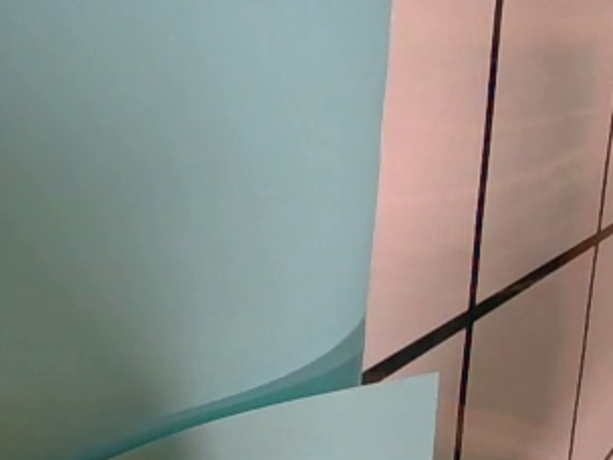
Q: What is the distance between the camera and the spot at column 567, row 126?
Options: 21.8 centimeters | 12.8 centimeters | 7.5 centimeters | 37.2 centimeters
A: 21.8 centimeters
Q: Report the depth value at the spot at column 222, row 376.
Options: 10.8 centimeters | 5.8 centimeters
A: 10.8 centimeters
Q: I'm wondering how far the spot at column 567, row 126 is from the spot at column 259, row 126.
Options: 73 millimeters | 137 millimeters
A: 137 millimeters
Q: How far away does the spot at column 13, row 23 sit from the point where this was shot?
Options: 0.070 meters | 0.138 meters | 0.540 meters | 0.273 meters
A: 0.070 meters
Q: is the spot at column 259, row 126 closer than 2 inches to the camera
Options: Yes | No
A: No
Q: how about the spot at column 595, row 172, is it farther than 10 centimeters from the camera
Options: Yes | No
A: Yes
